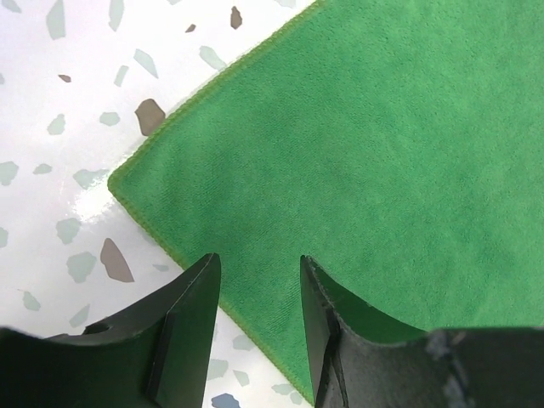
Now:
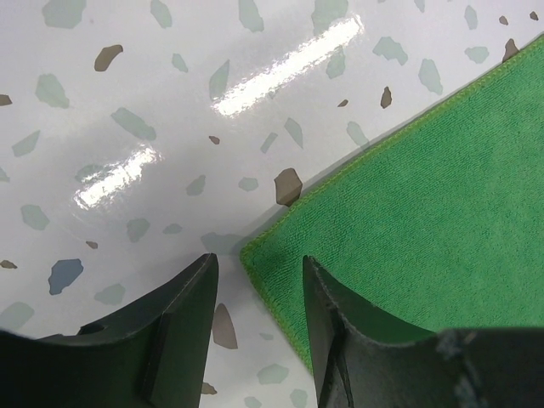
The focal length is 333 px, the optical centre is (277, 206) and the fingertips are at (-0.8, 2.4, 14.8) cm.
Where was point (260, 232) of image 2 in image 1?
[129, 164]
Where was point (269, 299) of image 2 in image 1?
[150, 229]
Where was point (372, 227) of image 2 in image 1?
[245, 149]
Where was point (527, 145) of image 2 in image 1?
[399, 51]
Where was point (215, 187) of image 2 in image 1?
[76, 125]
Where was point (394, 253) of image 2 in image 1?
[275, 174]
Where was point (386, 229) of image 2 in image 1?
[260, 150]
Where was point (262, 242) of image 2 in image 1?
[128, 172]
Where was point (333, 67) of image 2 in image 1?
out of view
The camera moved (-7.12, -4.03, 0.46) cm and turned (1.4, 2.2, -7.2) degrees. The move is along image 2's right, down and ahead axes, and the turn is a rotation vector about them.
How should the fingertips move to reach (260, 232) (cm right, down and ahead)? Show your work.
Same point in image 1: (129, 164)
Lens distortion: small
Without the rotation = (129, 164) rotated by (-1.4, -2.2, 7.2) degrees = (120, 152)
Parallax in x = 120 - 260 = -140 px
Pixels from centre = 120 - 277 = -157 px
Depth = (focal length * move right - pixels from centre * move ahead) / parallax = (333 * (-7.12) - (-157) * 0.46) / (-140) = (-2370.96 - (-72.22)) / (-140) = -2298.74 / (-140) = 16.4 cm
Right of the camera = (x - centre x) * depth / focal length = (260 - 277) * 16.4 / 333 = -0.8 cm
Down from the camera = (y - centre y) * depth / focal length = (232 - 206) * 16.4 / 333 = 1.3 cm
Offset = (right, down, depth) - fingertips = (-0.8, 1.3, 16.4) - (-0.8, 2.4, 14.8) = (0.0, -1.1, 1.6) cm
Between the fingers? no
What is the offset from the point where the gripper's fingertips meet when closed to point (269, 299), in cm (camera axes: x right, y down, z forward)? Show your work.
Same point in image 1: (150, 229)
Lens distortion: small
Without the rotation = (150, 229) rotated by (-1.4, -2.2, 7.2) degrees = (133, 220)
Parallax in x = 133 - 269 = -136 px
Pixels from centre = 133 - 277 = -144 px
Depth = (focal length * move right - pixels from centre * move ahead) / parallax = (333 * (-7.12) - (-144) * 0.46) / (-136) = (-2370.96 - (-66.24)) / (-136) = -2304.72 / (-136) = 16.9 cm
Right of the camera = (x - centre x) * depth / focal length = (269 - 277) * 16.9 / 333 = -0.4 cm
Down from the camera = (y - centre y) * depth / focal length = (299 - 206) * 16.9 / 333 = 4.7 cm
Offset = (right, down, depth) - fingertips = (-0.4, 4.7, 16.9) - (-0.8, 2.4, 14.8) = (0.4, 2.3, 2.1) cm
Between the fingers? no
